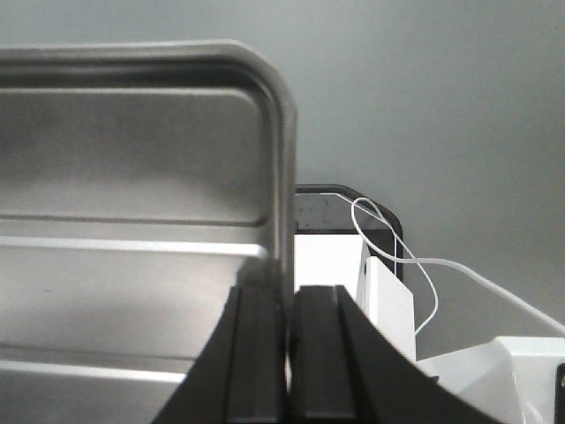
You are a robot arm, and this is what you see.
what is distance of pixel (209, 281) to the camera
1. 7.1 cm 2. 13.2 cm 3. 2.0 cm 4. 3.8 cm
2

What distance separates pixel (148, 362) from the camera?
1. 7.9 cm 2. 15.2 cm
2

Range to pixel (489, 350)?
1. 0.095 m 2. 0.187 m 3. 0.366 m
3

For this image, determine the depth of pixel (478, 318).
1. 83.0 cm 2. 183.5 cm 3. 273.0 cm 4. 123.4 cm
4

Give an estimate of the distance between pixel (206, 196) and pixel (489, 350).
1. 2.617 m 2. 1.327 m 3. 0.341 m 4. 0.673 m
3

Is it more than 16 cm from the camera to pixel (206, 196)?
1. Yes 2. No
2

